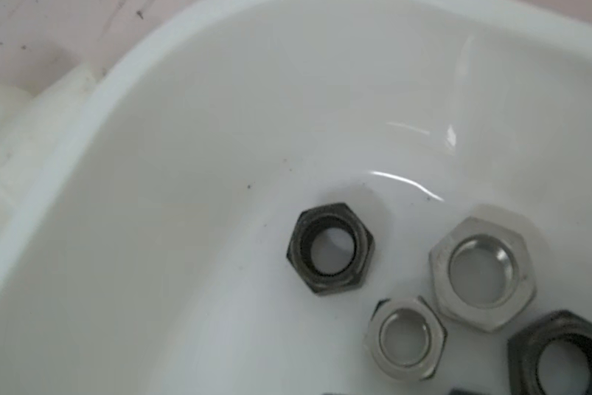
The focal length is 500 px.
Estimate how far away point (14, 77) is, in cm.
16.8
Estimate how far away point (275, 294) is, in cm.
13.7
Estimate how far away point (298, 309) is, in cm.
13.5
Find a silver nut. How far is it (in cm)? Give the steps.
Location: (485, 244)
Endpoints: (433, 285), (530, 262)
Span in pixels = √((530 - 433)² + (285 - 262)²) = 100 px
Real span ≈ 2.5 cm
Depth = focal length · real span / span in pixels = 500 · 2.5 / 100 = 12.5 cm
